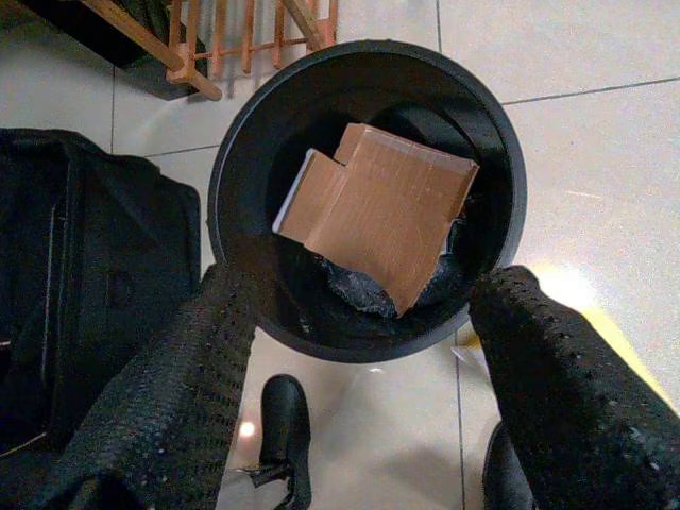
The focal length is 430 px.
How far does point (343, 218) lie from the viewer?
44.1cm

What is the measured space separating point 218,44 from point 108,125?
0.256 meters

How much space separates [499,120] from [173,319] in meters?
0.308

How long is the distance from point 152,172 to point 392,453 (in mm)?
478

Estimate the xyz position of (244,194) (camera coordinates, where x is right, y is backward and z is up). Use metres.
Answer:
(-0.088, -0.410, 0.055)

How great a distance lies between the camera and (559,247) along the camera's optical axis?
1.748 ft

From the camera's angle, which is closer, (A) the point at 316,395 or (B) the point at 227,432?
(B) the point at 227,432

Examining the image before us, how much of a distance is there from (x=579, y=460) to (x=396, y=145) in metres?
0.372

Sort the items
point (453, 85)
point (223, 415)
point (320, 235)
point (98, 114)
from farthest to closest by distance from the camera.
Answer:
point (98, 114)
point (320, 235)
point (453, 85)
point (223, 415)

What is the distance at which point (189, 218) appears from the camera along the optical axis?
60.4cm

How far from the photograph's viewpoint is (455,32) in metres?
0.584

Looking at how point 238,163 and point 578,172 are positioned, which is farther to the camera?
point 578,172

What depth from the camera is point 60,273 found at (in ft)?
1.353

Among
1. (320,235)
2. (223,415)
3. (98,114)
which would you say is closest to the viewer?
(223,415)

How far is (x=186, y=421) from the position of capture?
0.061 metres

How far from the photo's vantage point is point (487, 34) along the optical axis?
1.889ft

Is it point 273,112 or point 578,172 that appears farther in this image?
point 578,172

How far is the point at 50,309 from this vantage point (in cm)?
40.9

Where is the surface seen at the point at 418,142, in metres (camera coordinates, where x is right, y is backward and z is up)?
(0.077, -0.408, 0.105)

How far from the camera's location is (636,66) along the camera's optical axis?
0.523m

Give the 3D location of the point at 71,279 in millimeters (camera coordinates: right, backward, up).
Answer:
(-260, -418, -27)

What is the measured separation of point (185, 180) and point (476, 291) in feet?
2.025

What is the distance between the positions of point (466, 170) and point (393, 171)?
7.3cm
